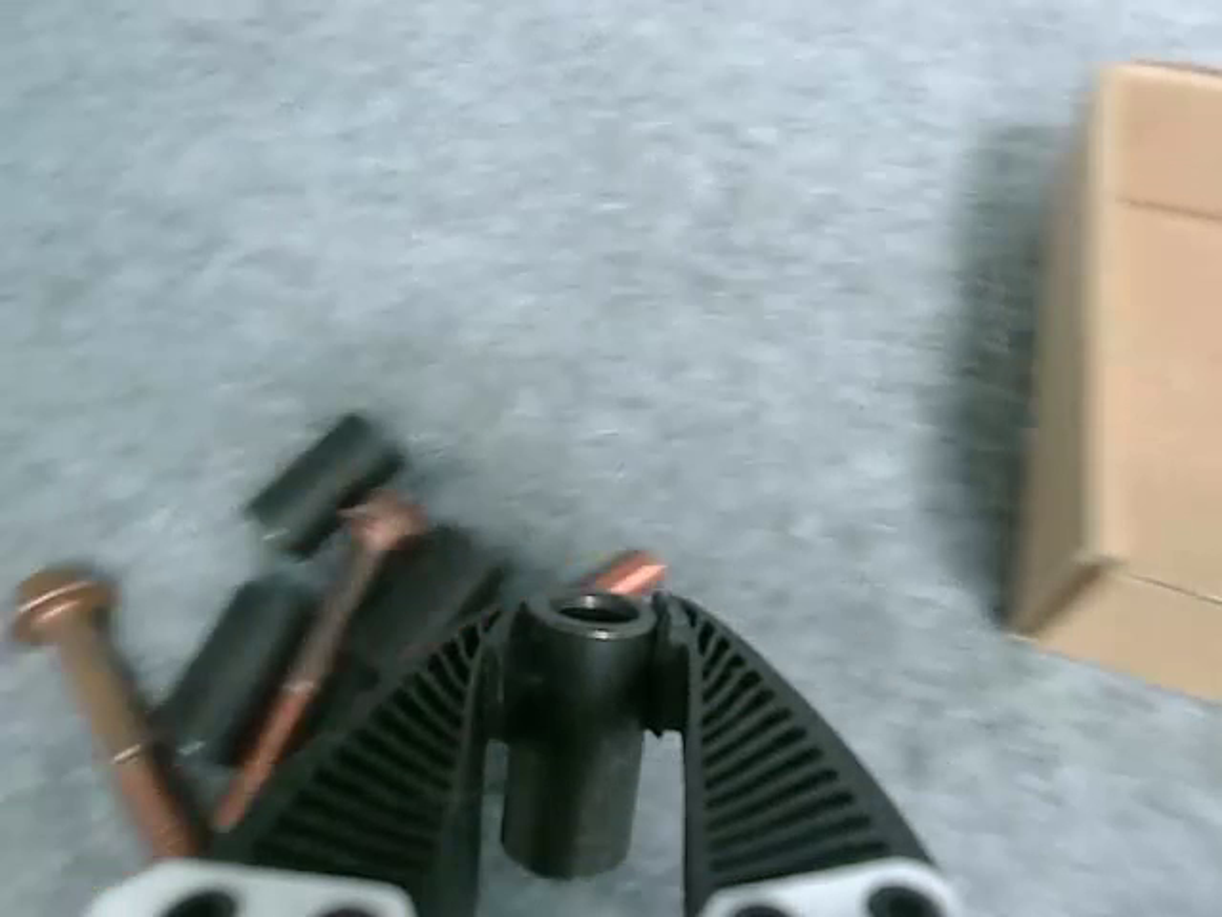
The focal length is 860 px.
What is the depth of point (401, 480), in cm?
20.3
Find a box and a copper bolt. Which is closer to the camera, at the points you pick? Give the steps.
Box: pixel (1117, 583), depth ≈ 14.8 cm
Copper bolt: pixel (62, 600), depth ≈ 17.7 cm
Compare the depths: 14.8 < 17.7
Answer: box
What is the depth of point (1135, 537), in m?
0.192
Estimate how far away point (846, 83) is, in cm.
28.3
